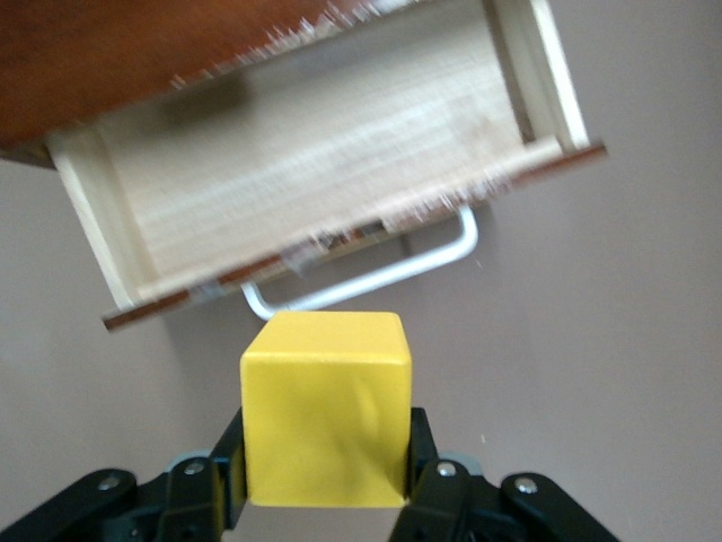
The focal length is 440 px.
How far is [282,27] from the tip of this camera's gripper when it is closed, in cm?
20.5

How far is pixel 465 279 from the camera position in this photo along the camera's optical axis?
453 millimetres

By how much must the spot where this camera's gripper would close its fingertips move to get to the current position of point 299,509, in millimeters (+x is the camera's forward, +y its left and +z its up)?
(312, 60, -200)

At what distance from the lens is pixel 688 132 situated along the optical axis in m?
0.441

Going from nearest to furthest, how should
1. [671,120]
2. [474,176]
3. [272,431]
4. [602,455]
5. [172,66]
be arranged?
1. [272,431]
2. [172,66]
3. [474,176]
4. [671,120]
5. [602,455]

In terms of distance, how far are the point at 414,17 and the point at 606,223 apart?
286 mm

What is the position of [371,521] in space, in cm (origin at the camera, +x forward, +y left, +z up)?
(47.7, -0.9, -27.3)

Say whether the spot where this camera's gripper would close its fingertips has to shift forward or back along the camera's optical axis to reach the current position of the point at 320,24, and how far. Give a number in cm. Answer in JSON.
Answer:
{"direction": "forward", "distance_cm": 6.9}

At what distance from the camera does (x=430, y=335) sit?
45.8 cm

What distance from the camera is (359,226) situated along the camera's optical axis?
27.7 cm

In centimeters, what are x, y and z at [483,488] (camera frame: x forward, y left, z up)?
(11.1, -3.1, -5.5)

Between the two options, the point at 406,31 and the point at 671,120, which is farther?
the point at 671,120

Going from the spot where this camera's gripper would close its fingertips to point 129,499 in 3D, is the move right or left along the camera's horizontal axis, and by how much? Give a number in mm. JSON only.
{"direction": "left", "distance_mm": 48}

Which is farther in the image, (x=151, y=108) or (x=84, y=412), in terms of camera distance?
(x=84, y=412)

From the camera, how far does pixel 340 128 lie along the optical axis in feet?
1.059

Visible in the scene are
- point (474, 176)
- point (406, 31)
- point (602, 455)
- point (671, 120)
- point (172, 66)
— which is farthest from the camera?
point (602, 455)

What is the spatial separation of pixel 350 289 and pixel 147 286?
0.478 feet

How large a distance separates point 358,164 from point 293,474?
242 mm

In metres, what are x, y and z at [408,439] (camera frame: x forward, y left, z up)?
(0.131, -0.014, -0.050)

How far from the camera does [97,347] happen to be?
459 millimetres

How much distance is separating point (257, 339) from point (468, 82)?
0.267 m

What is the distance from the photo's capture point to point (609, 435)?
469 mm

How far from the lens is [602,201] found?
447 millimetres

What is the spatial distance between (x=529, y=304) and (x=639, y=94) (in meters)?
0.239

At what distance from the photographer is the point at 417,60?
0.318 meters

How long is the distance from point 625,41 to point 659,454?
0.435 meters

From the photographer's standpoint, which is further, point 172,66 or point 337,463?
point 172,66
